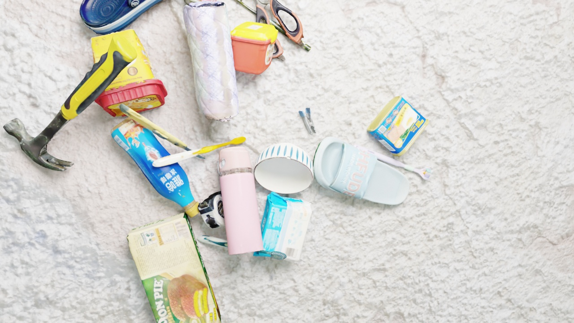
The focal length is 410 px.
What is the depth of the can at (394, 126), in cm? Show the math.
Opposite edges: (414, 108), (382, 144)
Actual size parallel to the image plane ~ 10.3 cm
Size in pixels = sqrt((414 - 382)**2 + (144 - 108)**2) = 48 px
Depth = focal length * actual size / size in pixels = 410 * 10.3 / 48 = 88.0 cm
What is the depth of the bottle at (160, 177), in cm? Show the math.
Opposite edges: (121, 121), (197, 213)
Actual size parallel to the image plane ~ 22.6 cm
Size in pixels = sqrt((197 - 121)**2 + (213 - 121)**2) = 119 px
Depth = focal length * actual size / size in pixels = 410 * 22.6 / 119 = 77.9 cm
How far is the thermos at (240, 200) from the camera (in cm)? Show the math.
Opposite edges: (232, 146), (245, 253)
Actual size parallel to the image plane ~ 20.4 cm
Size in pixels = sqrt((245 - 232)**2 + (253 - 146)**2) = 108 px
Depth = focal length * actual size / size in pixels = 410 * 20.4 / 108 = 77.4 cm
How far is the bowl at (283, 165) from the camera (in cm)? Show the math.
Opposite edges: (253, 169), (312, 169)
Actual size parallel to the image plane ~ 11.7 cm
Size in pixels = 312 - 253 = 59 px
Depth = focal length * actual size / size in pixels = 410 * 11.7 / 59 = 81.3 cm
